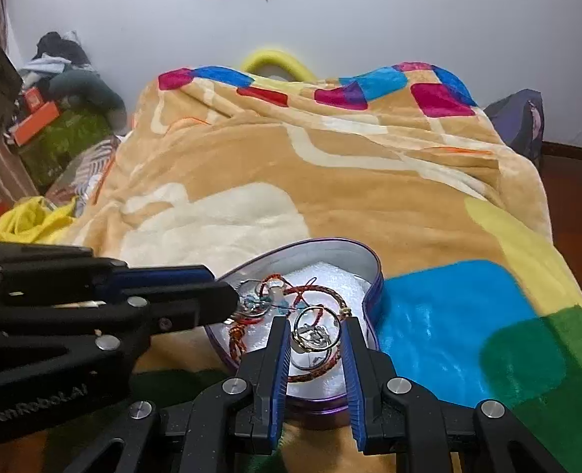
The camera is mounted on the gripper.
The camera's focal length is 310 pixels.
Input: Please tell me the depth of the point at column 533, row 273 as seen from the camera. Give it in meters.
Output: 0.164 m
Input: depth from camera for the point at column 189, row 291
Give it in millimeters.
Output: 119 mm
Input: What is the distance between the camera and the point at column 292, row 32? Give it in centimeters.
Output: 112.8 cm
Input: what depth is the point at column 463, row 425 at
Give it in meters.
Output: 0.059 m
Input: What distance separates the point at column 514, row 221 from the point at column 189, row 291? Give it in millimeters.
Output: 251 mm
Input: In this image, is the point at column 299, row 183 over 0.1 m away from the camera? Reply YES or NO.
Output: YES
